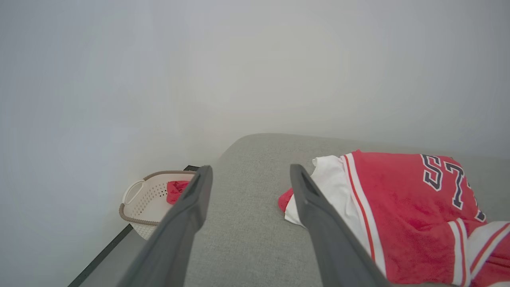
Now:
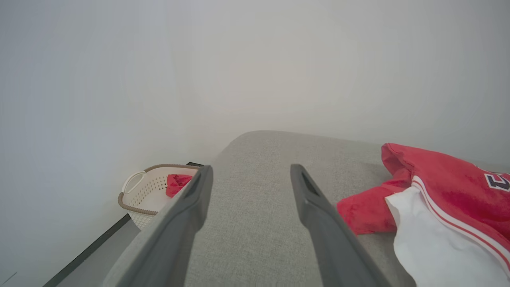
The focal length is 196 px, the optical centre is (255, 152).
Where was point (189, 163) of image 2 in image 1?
[188, 167]
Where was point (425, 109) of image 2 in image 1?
[424, 103]
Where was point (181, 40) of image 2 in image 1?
[172, 44]
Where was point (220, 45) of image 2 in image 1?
[212, 47]
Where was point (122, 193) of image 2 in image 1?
[122, 204]
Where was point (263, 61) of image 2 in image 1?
[257, 61]
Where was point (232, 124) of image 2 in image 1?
[229, 127]
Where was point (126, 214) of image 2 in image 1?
[128, 225]
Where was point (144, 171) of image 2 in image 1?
[143, 180]
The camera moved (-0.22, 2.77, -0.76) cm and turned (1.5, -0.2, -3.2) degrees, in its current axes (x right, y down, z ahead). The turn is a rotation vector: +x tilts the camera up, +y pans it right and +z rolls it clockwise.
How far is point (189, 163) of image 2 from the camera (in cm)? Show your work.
In image 1: (188, 167)
Lens distortion: small
Without the rotation = (188, 167) rotated by (-1.5, 0.2, 3.2) degrees = (188, 168)
Disparity in y = 168 - 163 = 5 px, too small to triangulate
Depth by eye: about 101.7 cm
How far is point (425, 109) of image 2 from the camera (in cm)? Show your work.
In image 1: (424, 103)
Lens distortion: too large to triangulate
Depth by eye: about 56.3 cm
